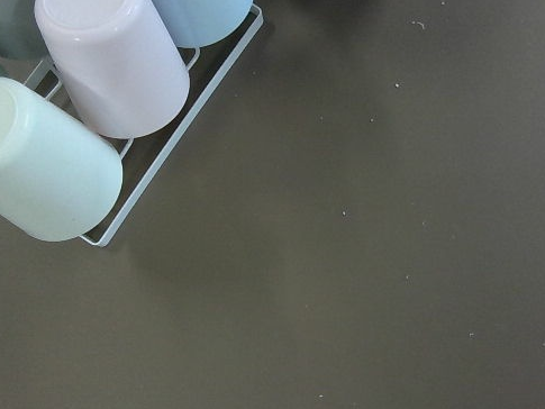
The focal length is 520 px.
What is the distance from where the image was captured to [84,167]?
29.7 centimetres

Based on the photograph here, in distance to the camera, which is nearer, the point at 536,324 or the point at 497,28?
the point at 536,324

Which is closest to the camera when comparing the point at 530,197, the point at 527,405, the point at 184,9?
the point at 184,9

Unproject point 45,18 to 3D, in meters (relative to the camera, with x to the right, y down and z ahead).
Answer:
(-0.115, -0.094, 0.265)

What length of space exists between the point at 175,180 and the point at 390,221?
16.9 centimetres

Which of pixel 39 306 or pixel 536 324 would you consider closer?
pixel 536 324

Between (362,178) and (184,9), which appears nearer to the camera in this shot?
(184,9)

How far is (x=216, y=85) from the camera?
1.384ft

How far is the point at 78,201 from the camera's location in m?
0.301

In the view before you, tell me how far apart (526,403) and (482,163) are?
0.175 meters

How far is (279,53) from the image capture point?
1.391 feet

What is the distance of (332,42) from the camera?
422mm

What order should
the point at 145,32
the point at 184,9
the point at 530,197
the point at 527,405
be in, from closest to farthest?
the point at 145,32
the point at 184,9
the point at 527,405
the point at 530,197

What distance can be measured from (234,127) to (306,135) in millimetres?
58

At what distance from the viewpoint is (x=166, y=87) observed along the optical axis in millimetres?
311

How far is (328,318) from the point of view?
385 mm

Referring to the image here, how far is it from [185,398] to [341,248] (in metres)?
0.158

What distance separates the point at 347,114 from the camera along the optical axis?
0.411m

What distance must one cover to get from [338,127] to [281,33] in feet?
0.306

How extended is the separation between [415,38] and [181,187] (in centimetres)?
22.1

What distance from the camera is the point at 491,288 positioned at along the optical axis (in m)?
0.380

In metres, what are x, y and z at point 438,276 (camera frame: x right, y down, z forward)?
(0.122, 0.053, 0.384)

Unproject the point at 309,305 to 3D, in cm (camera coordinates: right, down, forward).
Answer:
(2.8, 7.5, 38.8)
